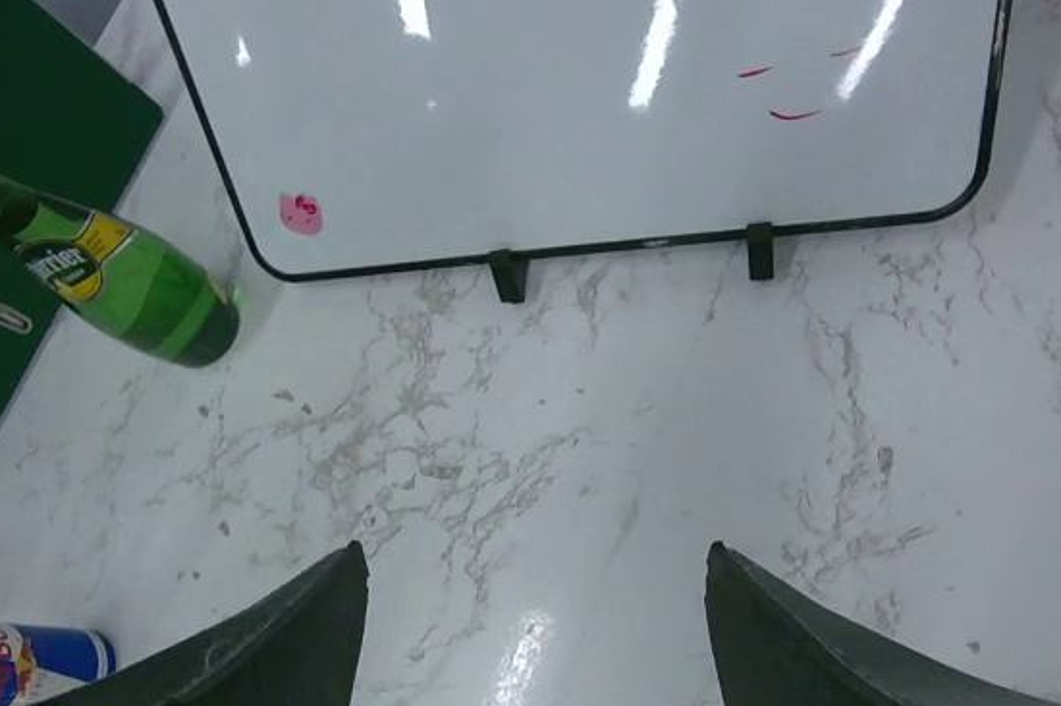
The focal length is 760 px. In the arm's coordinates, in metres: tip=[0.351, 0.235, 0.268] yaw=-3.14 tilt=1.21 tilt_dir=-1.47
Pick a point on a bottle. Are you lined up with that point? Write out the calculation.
Bottle: pixel (116, 276)
Where the gripper would land, going straight down: (675, 660)
Offset right in the picture ≈ -0.285 m
Offset up in the picture ≈ 0.208 m
Picture right, in the arm's axes = (cos(yaw), sin(yaw)) = (cos(-3.14), sin(-3.14)) = (-1.000, -0.002)
Picture up, in the arm's axes = (-sin(yaw), cos(yaw)) = (0.002, -1.000)
Move = offset right × picture right + offset up × picture up = -0.285 × (-1.000, -0.002) + 0.208 × (0.002, -1.000) = (0.285, -0.207) m
New position = tip + move = (0.351, 0.235) + (0.285, -0.207) = (0.636, 0.028) m
Distance to move = √(0.285² + (-0.207)²) = 0.352 m
Lined up (within 0.02 m)? 0.352 ≥ 0.02, so no
